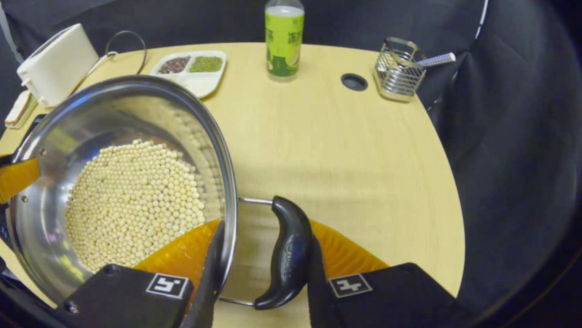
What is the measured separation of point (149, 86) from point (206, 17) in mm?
477

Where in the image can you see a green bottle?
(284,31)

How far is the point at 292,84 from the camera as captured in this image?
1.272ft

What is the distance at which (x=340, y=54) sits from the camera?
0.462m

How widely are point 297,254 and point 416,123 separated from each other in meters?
0.377

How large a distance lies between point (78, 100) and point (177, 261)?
0.208m

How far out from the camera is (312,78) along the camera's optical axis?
1.325ft

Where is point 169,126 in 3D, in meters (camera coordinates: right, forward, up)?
(-0.108, 0.172, 0.036)

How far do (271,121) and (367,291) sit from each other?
31.0cm

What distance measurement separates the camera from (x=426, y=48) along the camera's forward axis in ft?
1.790

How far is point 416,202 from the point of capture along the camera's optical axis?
0.946ft

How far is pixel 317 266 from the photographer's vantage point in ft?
0.309

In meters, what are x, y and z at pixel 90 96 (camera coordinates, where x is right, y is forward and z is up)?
(-0.197, 0.140, 0.069)

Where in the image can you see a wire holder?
(397,69)

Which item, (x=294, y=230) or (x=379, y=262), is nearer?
(x=379, y=262)

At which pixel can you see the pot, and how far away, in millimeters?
(125, 110), 165 millimeters

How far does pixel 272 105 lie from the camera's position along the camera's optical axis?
358 millimetres

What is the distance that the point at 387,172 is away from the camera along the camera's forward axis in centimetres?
31.0

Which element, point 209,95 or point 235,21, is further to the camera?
point 235,21
